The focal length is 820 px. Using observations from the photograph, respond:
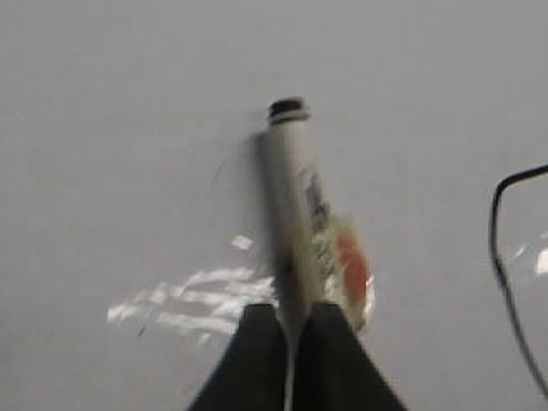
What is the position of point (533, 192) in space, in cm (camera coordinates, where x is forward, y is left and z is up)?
(34.4, -10.9, 0.5)

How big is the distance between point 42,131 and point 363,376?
0.226 metres

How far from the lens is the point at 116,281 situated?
29.6cm

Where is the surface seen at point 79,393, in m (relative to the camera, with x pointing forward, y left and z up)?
(0.289, 0.066, -0.063)

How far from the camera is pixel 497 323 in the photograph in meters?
0.333

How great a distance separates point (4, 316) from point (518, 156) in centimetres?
21.0

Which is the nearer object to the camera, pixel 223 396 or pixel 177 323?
pixel 223 396

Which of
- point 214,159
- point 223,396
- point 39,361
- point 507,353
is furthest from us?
point 507,353

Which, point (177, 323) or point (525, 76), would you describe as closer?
point (177, 323)

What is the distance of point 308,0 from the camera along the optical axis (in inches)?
12.92

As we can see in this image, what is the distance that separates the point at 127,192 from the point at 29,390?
73mm

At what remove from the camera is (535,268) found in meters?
0.340

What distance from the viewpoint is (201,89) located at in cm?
31.1

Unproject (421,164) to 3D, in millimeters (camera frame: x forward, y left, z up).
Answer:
(332, -60, 17)

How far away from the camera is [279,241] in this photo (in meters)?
0.313

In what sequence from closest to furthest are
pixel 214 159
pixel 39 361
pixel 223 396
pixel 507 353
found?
pixel 223 396 → pixel 39 361 → pixel 214 159 → pixel 507 353

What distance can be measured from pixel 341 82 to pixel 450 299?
9.6cm

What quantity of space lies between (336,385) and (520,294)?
26.3 cm

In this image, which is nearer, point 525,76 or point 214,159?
point 214,159

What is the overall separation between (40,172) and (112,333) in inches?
2.42

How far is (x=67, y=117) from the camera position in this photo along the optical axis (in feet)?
0.975

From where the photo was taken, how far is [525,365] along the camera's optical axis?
13.16 inches

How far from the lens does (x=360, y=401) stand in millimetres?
88
